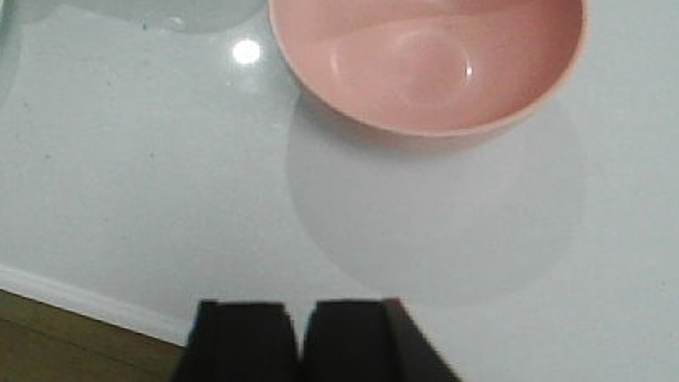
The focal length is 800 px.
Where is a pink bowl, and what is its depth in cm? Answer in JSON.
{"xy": [426, 4], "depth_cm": 39.2}
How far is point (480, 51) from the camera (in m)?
0.380
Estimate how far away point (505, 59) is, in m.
0.370
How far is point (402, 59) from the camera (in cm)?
38.4
